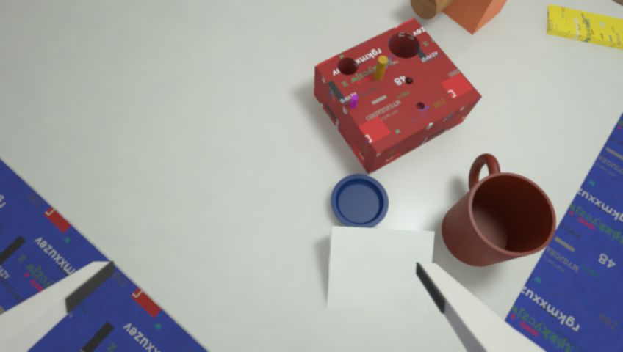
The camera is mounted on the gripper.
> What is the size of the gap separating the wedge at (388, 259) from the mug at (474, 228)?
1.9 cm
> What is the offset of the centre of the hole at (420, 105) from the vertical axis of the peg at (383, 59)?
5.1 cm
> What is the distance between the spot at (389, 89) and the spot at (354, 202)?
11.8 cm
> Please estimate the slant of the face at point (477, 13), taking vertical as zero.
0°
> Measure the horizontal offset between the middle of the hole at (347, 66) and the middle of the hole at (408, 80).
6.3 cm
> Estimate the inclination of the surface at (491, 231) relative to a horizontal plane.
0°
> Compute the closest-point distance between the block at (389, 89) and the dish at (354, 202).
0.5 cm
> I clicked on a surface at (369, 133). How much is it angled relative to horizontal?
1°
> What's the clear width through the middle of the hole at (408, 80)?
0.9 cm
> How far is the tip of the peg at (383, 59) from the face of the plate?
2.7 cm
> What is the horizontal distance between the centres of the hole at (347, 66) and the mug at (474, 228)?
20.4 cm
